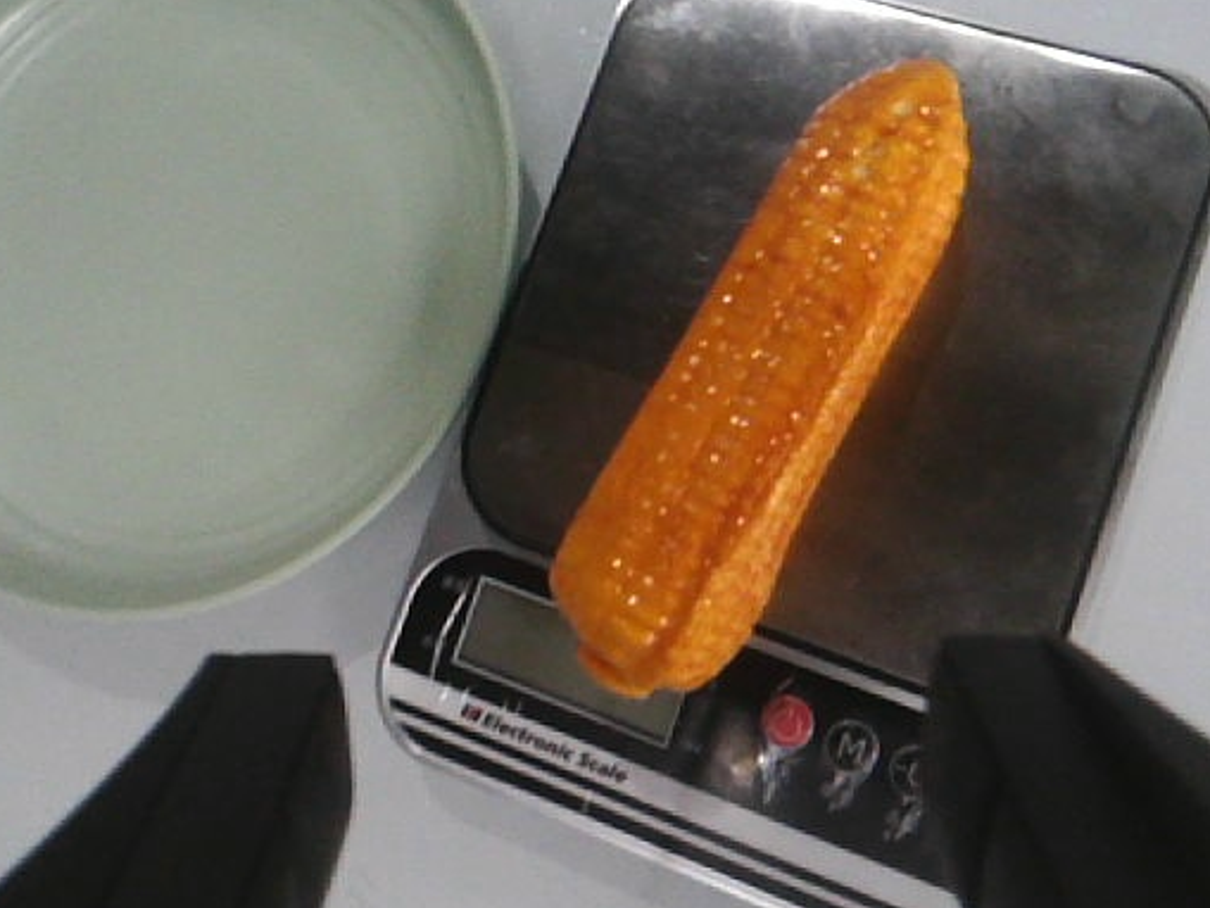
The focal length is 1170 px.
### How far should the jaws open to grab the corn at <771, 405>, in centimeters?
3.6

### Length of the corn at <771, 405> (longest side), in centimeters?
13.5

